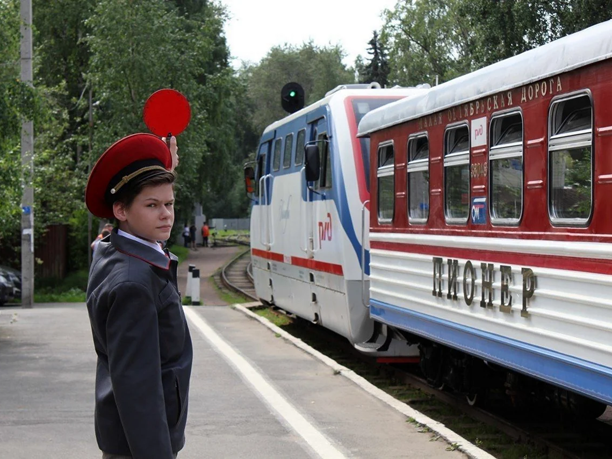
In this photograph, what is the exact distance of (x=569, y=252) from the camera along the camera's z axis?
22.7ft

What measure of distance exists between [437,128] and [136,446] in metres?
7.06

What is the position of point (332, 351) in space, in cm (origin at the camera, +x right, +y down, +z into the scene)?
(40, 187, 1621)

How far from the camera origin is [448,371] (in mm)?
10982

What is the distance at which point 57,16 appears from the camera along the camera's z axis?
137 feet

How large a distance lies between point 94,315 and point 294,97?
15.8 metres

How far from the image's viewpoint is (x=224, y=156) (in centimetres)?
4758

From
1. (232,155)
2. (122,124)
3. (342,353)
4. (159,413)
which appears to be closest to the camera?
(159,413)

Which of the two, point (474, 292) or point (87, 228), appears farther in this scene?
point (87, 228)

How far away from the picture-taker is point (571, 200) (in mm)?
7057

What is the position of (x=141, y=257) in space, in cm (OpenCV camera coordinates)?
(-54, 9, 348)

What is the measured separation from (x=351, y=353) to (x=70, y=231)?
23680 millimetres

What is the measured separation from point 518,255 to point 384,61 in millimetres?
64136

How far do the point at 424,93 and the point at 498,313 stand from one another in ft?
9.66

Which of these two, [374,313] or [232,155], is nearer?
[374,313]

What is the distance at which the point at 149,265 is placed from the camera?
347 cm

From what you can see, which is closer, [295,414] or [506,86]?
[506,86]

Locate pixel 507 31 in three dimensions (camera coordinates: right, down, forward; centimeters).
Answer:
(494, -484, 2586)

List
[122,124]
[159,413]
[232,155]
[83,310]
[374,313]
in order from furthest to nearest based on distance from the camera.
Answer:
1. [232,155]
2. [122,124]
3. [83,310]
4. [374,313]
5. [159,413]

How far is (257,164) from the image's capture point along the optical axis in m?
20.2

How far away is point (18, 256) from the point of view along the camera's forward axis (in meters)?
34.2

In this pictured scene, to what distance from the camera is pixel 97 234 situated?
3609cm

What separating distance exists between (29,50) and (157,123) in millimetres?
19728
